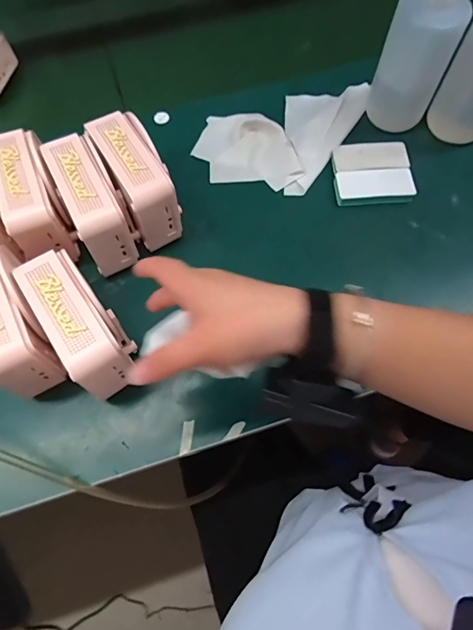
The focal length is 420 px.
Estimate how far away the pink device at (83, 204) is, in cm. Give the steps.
Edge pixels: (62, 137), (121, 271)
Actual span ≈ 15.6 cm
Apparent span = √((121 − 62)² + (271 − 137)²) = 146 px
Depth = focal length × actual span ÷ apparent span = 420 × 15.6 ÷ 146 = 44.9 cm
